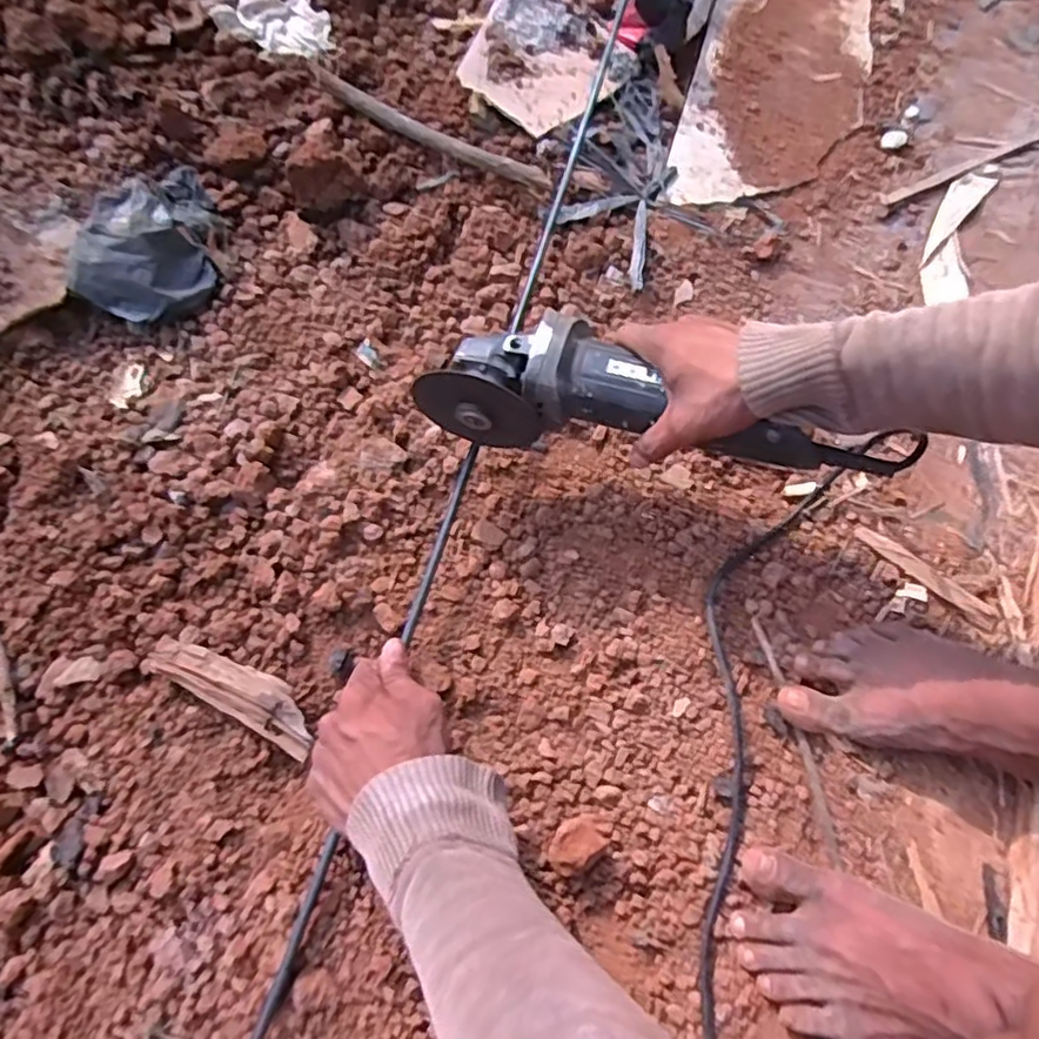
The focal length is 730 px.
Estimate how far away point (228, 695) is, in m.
0.535
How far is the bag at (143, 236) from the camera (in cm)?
66.6
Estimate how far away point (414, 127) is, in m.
0.724
